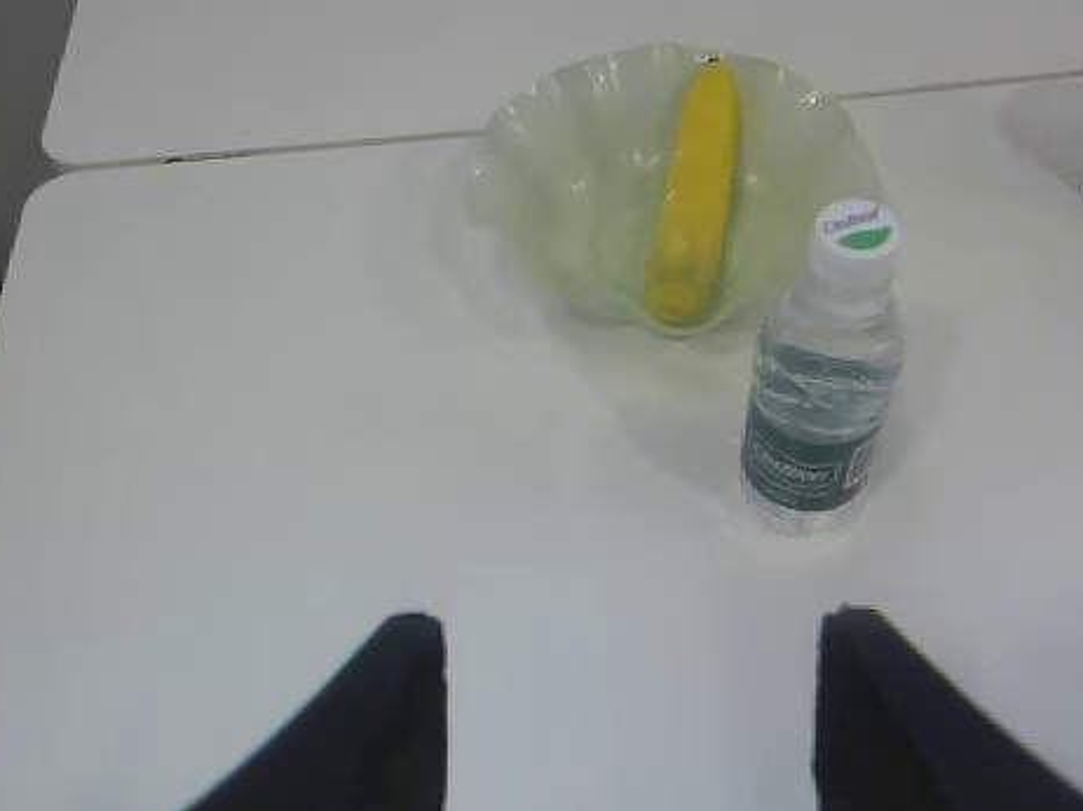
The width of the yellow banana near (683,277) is 1.4 inches.
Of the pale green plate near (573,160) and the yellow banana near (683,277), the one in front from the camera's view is the yellow banana.
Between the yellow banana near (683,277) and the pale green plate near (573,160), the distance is 6.2 inches.
